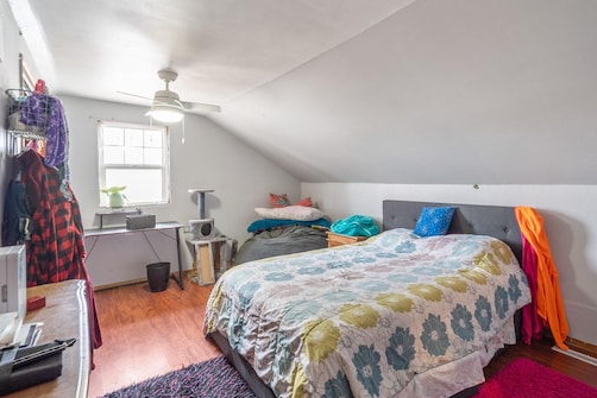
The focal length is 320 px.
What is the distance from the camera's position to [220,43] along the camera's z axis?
2265mm

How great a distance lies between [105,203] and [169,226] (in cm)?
83

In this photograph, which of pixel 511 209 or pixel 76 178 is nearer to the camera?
pixel 511 209

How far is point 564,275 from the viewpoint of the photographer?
243 cm

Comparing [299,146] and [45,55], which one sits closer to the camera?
[45,55]

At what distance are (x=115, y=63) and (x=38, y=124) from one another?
1245 millimetres

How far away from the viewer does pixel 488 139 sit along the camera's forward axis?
7.85 ft

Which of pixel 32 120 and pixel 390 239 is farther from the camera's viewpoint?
pixel 390 239

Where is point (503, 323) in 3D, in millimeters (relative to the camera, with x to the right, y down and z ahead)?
(1468, 888, 2159)

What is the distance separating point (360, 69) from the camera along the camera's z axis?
2.32m

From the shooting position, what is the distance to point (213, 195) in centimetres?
496

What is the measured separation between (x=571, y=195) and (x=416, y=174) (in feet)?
4.62

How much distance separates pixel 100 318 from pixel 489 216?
12.7 ft

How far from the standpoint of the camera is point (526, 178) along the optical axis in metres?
2.57

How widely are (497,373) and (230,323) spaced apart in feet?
6.14

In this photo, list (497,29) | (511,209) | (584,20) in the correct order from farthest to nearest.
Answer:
(511,209) > (497,29) > (584,20)

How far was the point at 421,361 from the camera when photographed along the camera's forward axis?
1663mm

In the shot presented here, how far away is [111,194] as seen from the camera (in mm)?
4076

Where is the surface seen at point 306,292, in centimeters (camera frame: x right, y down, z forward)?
(6, 58, 199)

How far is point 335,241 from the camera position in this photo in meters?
4.12

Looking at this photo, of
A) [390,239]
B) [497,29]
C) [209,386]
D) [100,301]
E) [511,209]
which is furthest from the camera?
[100,301]

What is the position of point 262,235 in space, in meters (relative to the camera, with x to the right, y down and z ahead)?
(-0.51, 0.53, 4.80)

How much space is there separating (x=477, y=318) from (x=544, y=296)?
908mm
